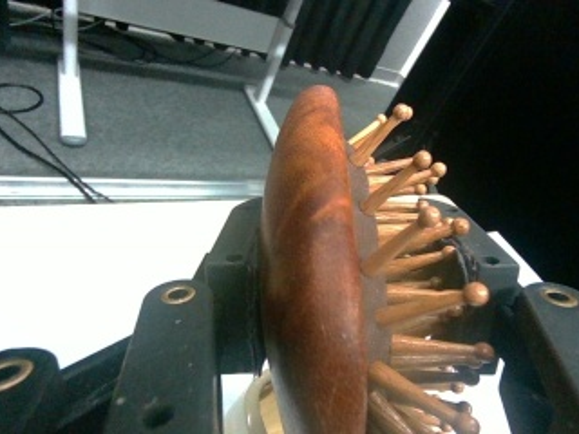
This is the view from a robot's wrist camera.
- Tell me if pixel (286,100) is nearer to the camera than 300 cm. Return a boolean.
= true
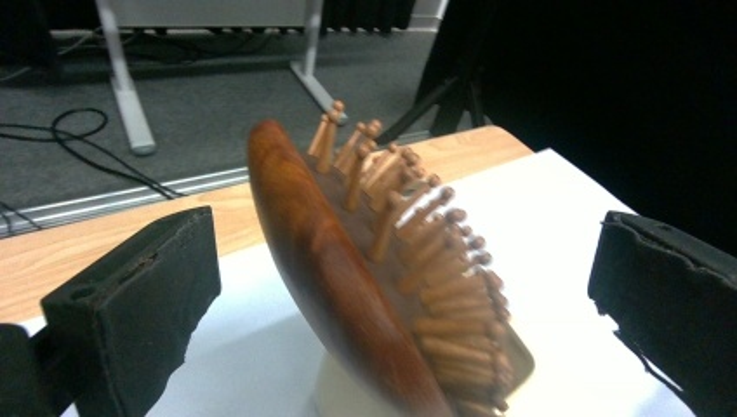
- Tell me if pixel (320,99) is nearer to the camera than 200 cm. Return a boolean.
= true
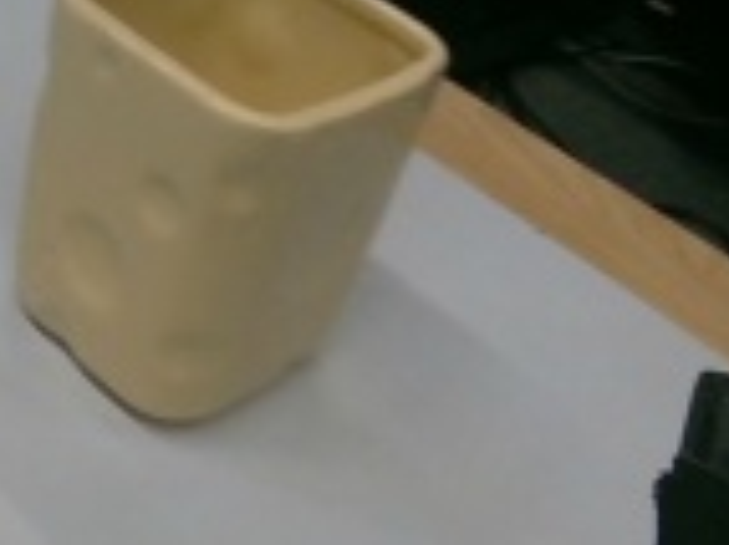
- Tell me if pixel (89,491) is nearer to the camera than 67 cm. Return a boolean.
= true
